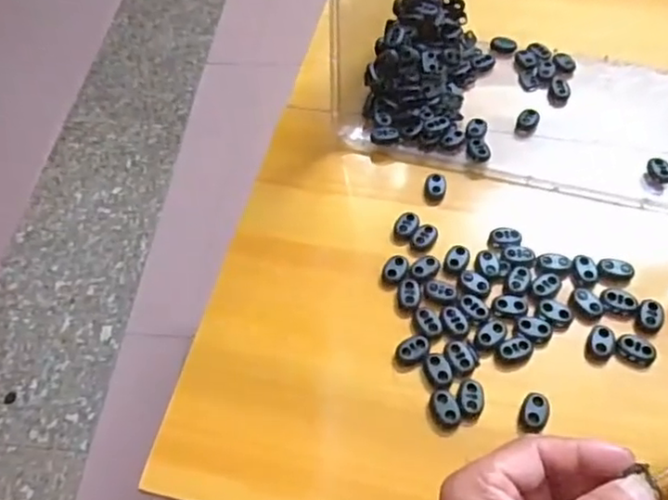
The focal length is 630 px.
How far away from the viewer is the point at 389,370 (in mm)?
386

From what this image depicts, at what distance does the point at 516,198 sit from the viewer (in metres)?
0.444

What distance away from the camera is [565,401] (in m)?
0.367

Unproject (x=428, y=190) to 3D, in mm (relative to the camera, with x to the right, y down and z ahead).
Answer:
(67, -43, 449)

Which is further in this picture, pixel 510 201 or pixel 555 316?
pixel 510 201

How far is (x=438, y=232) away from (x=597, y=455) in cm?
17.4

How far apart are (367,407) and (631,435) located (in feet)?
0.472

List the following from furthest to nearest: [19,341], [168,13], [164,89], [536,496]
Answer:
1. [168,13]
2. [164,89]
3. [19,341]
4. [536,496]

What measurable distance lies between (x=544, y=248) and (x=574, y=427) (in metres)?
0.116

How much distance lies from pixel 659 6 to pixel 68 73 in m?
1.338

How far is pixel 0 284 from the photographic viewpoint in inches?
40.82

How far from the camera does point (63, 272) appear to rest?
1047 mm

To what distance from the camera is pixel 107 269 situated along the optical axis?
3.406ft

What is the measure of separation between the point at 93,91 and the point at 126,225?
40.8cm

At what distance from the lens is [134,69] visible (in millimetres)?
1346

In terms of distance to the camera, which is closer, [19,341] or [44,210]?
[19,341]

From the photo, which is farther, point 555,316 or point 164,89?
point 164,89

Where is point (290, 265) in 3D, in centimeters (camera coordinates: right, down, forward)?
(-2.9, 1.0, 43.1)

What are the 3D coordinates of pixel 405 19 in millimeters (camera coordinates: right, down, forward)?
(57, -184, 493)

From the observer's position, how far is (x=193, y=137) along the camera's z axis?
1198mm

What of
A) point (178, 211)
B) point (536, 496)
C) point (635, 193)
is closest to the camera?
point (536, 496)

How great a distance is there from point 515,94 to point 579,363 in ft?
0.737

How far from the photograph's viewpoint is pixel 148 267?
1032 mm
